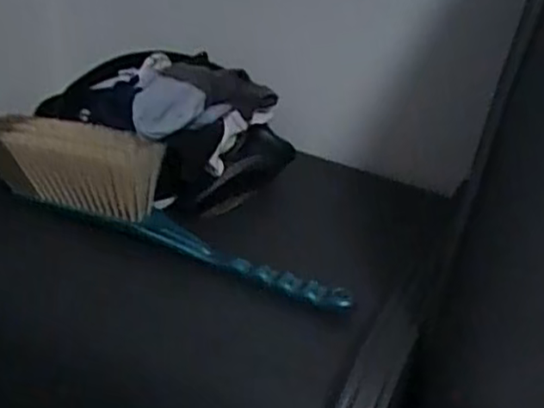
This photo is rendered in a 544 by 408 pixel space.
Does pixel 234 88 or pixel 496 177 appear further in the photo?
pixel 234 88

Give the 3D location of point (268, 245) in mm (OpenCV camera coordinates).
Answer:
(-3, 45, 701)

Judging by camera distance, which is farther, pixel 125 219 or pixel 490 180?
pixel 125 219

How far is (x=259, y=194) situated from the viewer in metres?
0.72

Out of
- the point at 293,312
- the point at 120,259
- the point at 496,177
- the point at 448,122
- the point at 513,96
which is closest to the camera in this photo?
the point at 513,96

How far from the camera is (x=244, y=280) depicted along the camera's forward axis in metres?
0.59

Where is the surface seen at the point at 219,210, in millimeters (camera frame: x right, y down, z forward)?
(-56, 7, 700)

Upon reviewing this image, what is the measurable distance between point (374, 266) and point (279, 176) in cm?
15.3

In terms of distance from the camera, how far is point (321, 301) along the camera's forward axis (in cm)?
55.9

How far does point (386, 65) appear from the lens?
0.92 m

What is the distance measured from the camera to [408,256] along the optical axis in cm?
65.4

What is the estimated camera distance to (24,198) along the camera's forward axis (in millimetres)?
672

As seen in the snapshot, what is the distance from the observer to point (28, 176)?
25.64 inches

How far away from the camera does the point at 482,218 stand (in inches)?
18.06

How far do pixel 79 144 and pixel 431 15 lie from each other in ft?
1.38

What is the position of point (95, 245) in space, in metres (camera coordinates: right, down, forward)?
(-0.180, 0.043, 0.662)

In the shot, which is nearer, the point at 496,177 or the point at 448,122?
the point at 496,177

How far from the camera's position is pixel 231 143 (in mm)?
735

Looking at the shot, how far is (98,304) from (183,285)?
0.366ft

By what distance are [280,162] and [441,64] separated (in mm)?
323

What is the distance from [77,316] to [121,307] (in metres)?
0.06

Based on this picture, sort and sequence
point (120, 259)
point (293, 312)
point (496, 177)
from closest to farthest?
1. point (496, 177)
2. point (293, 312)
3. point (120, 259)

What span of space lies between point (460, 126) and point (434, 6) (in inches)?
14.81
